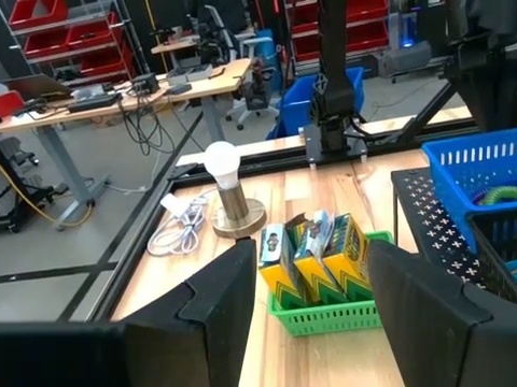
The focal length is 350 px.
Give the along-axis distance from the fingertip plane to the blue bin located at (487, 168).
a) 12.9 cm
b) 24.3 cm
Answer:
b
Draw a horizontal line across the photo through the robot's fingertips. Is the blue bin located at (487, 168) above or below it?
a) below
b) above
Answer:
b
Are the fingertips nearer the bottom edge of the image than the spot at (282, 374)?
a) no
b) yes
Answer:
a
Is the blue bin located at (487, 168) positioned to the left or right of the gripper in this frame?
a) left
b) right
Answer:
b
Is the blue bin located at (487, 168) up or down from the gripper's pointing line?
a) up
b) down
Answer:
b
